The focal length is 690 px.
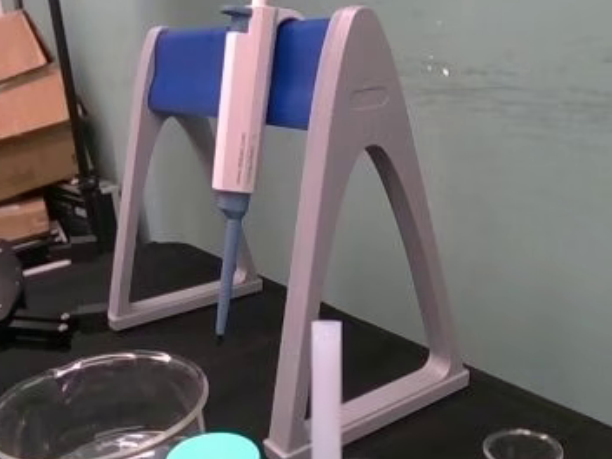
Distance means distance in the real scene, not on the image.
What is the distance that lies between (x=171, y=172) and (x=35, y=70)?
500 mm

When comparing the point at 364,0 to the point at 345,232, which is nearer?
the point at 364,0

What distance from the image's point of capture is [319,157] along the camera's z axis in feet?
1.31

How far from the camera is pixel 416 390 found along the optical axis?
0.48 m

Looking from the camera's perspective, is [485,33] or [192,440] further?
[485,33]

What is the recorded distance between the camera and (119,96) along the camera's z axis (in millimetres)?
1684

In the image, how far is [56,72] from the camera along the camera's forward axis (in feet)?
5.94

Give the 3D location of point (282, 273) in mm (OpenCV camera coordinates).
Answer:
(-43, 81, 1253)

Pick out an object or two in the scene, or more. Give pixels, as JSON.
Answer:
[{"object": "rod", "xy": [325, 421]}]

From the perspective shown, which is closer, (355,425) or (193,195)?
(355,425)

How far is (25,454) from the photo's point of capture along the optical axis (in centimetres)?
29.6

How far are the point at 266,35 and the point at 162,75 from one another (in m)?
0.19

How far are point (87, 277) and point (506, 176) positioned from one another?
50.3 cm

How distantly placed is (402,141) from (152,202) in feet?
4.65

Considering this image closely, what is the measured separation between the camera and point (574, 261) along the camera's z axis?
74.8 cm

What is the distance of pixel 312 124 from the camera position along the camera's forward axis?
404mm

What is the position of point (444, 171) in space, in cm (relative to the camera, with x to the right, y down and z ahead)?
(17.4, -7.3, 87.1)

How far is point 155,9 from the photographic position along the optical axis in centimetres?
141.0
